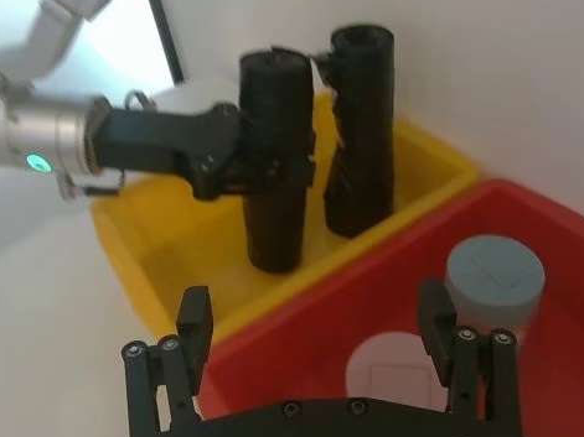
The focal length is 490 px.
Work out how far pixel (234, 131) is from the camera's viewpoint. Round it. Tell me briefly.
Roughly 32 cm.

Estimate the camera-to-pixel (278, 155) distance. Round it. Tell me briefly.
About 31 cm.

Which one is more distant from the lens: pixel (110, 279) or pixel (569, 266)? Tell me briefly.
It's pixel (110, 279).

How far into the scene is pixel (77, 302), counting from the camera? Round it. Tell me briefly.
Somewhere near 40 cm.

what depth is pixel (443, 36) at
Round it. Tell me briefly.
About 33 cm.

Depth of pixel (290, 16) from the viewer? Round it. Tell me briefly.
Looks like 47 cm.

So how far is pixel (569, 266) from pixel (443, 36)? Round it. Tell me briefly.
About 17 cm apart.

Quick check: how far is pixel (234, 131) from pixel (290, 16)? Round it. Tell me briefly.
About 21 cm apart.

